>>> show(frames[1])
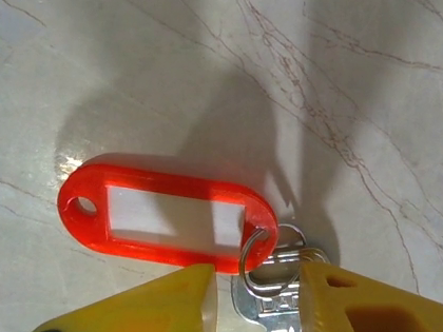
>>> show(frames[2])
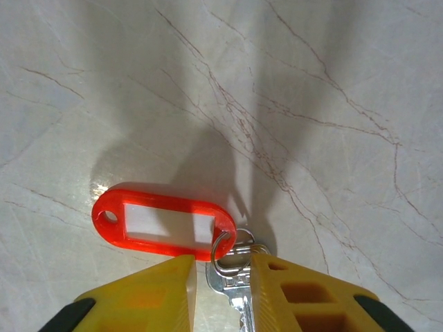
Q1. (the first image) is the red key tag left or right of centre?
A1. left

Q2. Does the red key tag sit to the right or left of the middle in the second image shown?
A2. left

